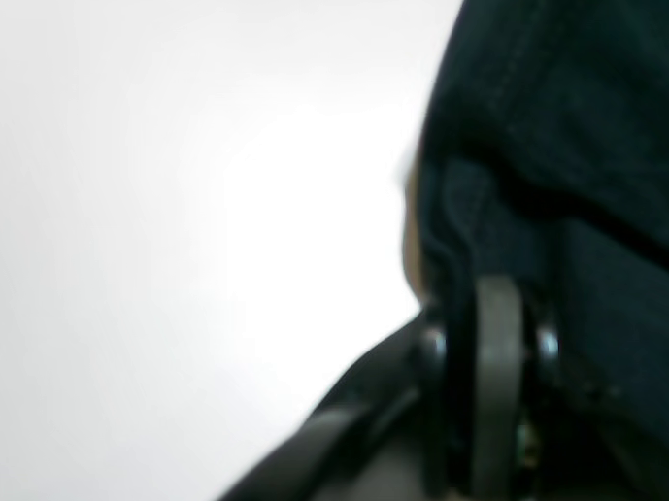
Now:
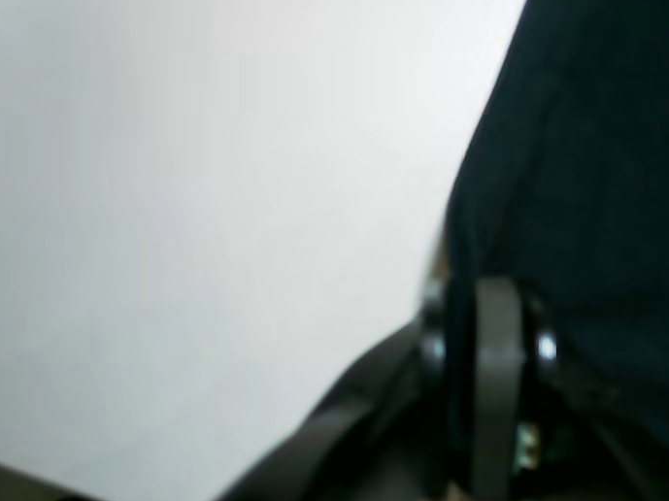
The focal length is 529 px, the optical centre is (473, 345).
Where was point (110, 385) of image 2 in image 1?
out of view
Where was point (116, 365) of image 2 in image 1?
out of view
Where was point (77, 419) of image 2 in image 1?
out of view
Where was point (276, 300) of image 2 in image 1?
out of view
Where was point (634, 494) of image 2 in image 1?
on the gripper
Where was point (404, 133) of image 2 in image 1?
out of view
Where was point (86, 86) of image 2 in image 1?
out of view
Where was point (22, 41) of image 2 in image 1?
out of view
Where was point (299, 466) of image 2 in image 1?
on the gripper
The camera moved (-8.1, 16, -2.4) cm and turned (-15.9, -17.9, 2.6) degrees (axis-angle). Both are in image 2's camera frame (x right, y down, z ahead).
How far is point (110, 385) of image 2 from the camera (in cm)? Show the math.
Match in image 1: out of view, so can't triangulate
Estimated depth ≈ 15.7 cm
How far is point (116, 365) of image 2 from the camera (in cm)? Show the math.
Match in image 1: out of view, so can't triangulate
Estimated depth ≈ 15.7 cm
